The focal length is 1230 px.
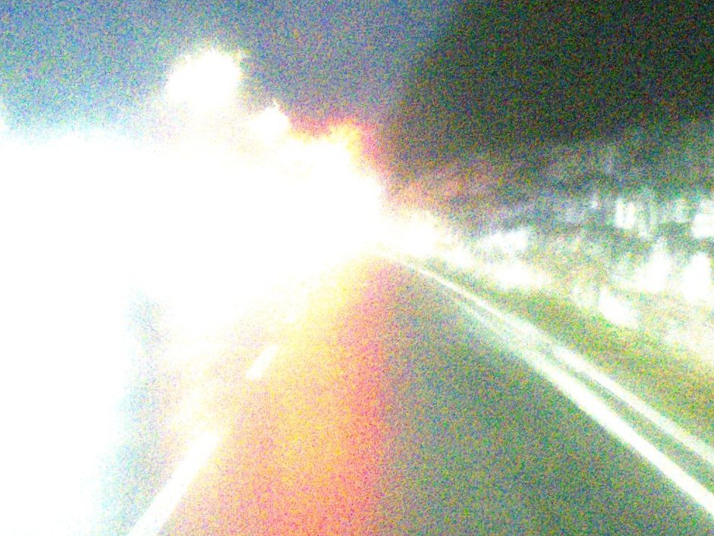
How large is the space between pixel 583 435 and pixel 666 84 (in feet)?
61.2

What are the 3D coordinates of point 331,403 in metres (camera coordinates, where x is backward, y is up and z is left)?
(-10.05, -1.05, 0.21)

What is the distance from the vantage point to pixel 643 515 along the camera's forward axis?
641 centimetres

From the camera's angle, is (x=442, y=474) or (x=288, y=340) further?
(x=288, y=340)

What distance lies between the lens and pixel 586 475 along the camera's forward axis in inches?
289

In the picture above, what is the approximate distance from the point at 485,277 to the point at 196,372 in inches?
619

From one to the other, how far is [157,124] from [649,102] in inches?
1276

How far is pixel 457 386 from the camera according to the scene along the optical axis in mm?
11035

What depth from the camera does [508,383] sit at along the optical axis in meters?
11.1

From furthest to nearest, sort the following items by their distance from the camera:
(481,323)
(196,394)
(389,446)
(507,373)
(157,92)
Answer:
(157,92) > (481,323) > (507,373) > (196,394) > (389,446)

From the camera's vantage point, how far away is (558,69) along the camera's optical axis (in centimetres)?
3515

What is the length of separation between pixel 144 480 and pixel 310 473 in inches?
39.0

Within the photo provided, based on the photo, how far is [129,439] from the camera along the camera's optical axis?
27.9 ft

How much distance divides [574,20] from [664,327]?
24.4 metres

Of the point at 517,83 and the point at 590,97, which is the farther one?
the point at 517,83

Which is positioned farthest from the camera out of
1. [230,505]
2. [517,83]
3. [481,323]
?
[517,83]

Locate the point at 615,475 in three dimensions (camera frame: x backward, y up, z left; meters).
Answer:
(-7.23, -1.17, -1.53)

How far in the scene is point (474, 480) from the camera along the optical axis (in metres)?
7.23

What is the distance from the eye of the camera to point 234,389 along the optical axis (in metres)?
11.0

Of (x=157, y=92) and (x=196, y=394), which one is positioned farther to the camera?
(x=157, y=92)

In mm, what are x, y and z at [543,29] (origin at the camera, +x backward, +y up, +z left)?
(-36587, 6865, -5630)

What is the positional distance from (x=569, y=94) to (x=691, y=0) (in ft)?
37.5

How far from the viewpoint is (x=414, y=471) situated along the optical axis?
7556 millimetres
